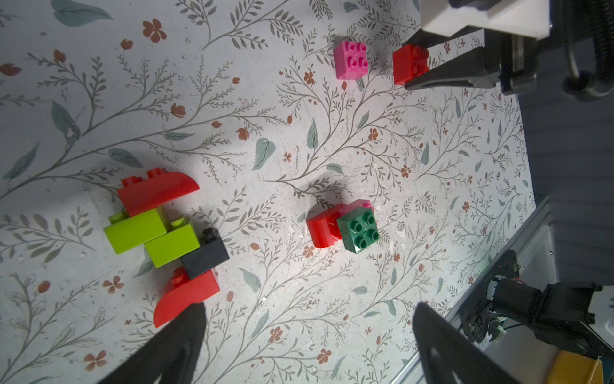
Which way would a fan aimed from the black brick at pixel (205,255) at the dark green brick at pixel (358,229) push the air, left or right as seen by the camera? right
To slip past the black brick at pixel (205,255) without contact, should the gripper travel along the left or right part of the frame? right
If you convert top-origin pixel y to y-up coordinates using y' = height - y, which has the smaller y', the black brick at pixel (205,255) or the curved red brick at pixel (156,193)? the black brick
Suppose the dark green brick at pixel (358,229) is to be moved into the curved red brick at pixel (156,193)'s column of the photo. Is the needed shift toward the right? no
